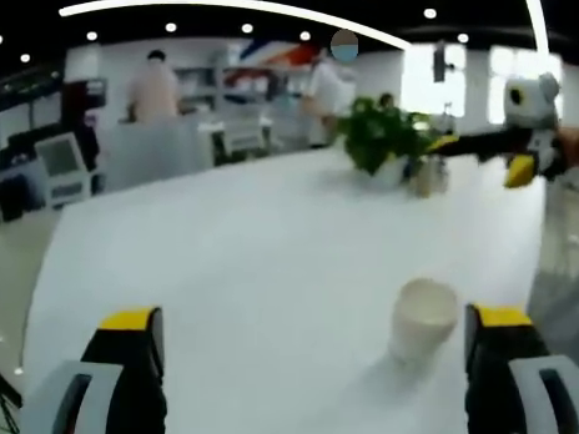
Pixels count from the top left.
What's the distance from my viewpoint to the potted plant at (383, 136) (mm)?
734 millimeters

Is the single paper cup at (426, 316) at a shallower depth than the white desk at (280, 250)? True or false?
true

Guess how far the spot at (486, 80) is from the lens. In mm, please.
3783 millimeters

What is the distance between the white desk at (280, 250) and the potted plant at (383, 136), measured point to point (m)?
0.467 meters

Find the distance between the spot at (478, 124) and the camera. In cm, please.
424.7 centimeters

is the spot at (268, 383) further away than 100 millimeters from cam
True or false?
true

